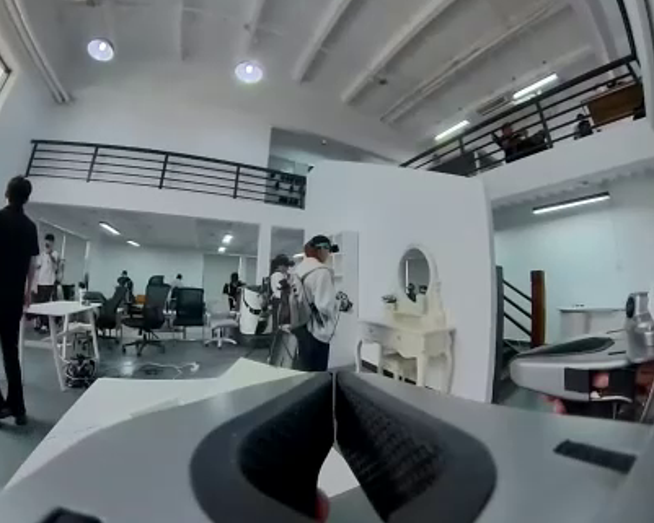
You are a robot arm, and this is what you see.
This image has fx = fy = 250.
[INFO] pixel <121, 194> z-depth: 4.11 m.
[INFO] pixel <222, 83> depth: 5.24 m.
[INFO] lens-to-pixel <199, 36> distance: 4.19 m.
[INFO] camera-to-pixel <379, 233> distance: 3.42 m.
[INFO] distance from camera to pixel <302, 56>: 5.21 m.
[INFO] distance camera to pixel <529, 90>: 4.75 m.
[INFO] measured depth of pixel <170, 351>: 3.62 m.
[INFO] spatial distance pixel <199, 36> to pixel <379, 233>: 6.22 m.
